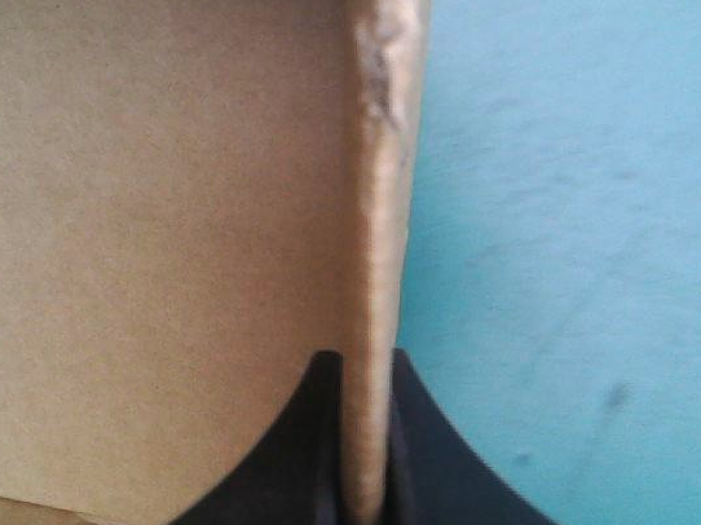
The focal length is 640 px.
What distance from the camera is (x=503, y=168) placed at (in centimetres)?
21.7

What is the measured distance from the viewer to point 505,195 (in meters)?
0.219

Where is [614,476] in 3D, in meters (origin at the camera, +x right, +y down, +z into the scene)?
(0.094, 0.076, 0.233)

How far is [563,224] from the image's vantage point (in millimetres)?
219

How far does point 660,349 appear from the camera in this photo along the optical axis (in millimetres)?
225

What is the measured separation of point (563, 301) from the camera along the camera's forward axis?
0.224 m

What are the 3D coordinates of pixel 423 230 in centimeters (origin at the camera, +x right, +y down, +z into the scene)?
(2.6, -1.1, 22.3)

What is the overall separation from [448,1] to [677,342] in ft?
0.460

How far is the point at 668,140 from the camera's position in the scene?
212 mm

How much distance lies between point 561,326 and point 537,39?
3.87 inches

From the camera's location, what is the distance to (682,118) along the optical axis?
8.29 inches

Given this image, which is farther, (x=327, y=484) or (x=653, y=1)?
(x=653, y=1)

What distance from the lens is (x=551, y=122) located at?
0.213m

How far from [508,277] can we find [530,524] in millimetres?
160

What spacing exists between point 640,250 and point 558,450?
77 mm

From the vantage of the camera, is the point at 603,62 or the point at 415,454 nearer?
the point at 415,454

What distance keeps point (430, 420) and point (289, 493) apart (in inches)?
1.06

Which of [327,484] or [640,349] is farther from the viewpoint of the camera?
[640,349]

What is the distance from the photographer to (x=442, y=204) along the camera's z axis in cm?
22.1

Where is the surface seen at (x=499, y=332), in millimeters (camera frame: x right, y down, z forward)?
(53, 25, 227)

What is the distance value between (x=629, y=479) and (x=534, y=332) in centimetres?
6.3
